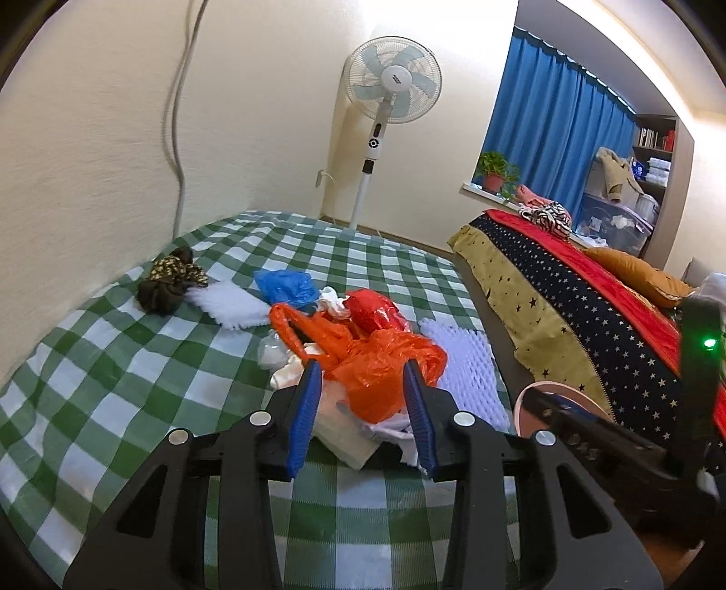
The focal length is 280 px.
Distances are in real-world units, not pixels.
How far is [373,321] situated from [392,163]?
1.408 metres

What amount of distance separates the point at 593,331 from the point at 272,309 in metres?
0.513

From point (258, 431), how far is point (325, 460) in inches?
4.80

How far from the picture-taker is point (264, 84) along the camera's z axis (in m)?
0.419

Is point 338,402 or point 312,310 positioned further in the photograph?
point 312,310

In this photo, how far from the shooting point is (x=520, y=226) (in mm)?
788

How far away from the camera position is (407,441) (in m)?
0.131

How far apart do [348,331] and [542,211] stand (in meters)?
0.983

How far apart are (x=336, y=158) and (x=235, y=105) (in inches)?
44.77

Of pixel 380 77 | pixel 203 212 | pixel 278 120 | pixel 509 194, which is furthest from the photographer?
pixel 509 194

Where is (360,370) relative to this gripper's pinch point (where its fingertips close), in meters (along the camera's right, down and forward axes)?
(-0.001, 0.001, 0.003)

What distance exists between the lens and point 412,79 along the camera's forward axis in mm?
907

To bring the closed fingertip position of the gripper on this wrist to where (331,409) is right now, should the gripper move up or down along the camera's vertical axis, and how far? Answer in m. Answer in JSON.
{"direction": "down", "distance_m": 0.034}

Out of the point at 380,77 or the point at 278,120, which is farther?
the point at 380,77

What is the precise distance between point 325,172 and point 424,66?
0.722 metres

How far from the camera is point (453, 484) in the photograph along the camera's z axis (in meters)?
0.164

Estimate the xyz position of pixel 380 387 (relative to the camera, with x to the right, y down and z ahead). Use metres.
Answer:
(0.008, 0.042, 0.126)

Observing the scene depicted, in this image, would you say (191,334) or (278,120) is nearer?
(191,334)

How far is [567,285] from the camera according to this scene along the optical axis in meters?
0.474

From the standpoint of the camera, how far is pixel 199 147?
328 millimetres

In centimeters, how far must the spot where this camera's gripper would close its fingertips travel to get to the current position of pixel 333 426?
5.8

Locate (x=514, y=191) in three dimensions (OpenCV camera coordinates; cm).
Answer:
(112.6, -78.0, 175.8)

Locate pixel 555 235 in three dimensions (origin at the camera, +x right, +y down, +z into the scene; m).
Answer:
(0.727, -0.233, 0.862)

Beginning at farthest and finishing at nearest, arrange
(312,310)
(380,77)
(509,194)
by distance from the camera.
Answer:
(509,194) > (380,77) > (312,310)

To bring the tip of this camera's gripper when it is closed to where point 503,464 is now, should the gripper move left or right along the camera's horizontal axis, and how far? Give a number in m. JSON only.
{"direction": "right", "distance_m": 0.040}

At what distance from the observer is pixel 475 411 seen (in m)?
0.213

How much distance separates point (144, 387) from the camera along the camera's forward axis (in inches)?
6.23
